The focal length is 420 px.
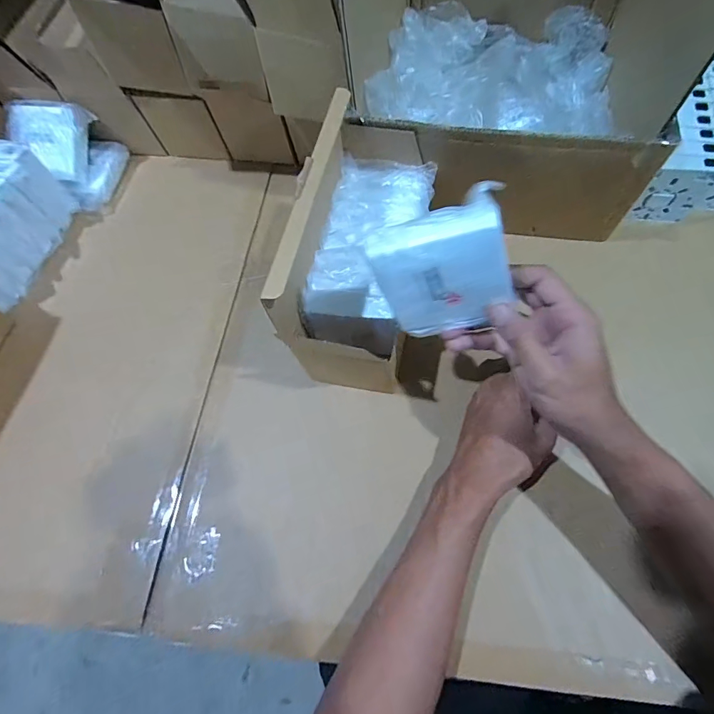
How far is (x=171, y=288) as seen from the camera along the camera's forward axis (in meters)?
0.52

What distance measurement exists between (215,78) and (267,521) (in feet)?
1.54

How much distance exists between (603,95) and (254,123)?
1.453 ft

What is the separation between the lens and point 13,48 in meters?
0.47

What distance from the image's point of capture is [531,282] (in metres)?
0.29

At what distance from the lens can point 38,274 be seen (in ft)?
1.77

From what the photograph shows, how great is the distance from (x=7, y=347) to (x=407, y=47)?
587mm

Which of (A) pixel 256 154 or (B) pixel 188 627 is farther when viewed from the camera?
(A) pixel 256 154

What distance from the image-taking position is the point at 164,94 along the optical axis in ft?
1.60

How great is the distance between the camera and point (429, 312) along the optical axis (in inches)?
11.73

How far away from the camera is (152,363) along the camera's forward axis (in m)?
0.48

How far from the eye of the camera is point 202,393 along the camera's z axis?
0.46 meters

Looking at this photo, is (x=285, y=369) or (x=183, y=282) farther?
(x=183, y=282)

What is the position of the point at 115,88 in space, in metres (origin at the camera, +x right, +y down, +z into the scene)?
(-0.282, -0.318, 0.494)

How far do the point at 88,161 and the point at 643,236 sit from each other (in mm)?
713

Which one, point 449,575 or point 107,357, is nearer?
point 449,575

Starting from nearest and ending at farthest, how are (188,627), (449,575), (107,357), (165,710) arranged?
(449,575) < (188,627) < (107,357) < (165,710)

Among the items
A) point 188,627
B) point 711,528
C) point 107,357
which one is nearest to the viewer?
point 711,528

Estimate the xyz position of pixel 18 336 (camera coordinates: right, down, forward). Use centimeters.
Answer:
(-39.5, -2.8, 53.3)

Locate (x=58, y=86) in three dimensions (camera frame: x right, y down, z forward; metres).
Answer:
(-0.354, -0.326, 0.509)

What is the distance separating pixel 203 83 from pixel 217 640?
21.77 inches

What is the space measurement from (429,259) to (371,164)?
0.694ft

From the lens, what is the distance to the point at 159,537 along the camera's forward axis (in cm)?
41.6
